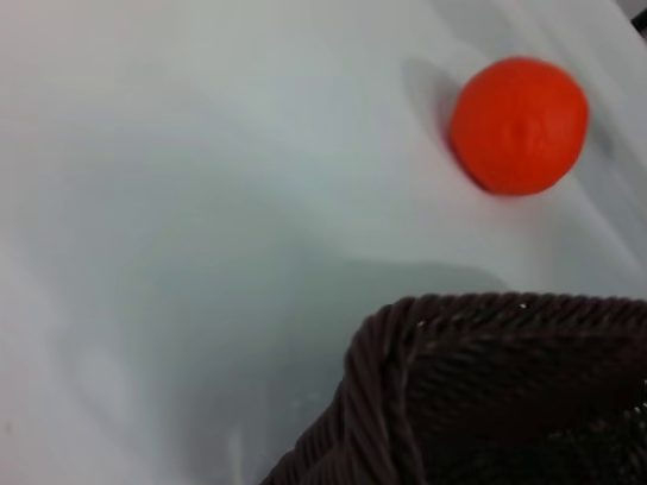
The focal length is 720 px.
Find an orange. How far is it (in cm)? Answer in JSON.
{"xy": [519, 125], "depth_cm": 41.5}
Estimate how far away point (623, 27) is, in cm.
73.5
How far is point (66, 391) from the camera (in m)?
0.24
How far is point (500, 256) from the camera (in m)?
0.42
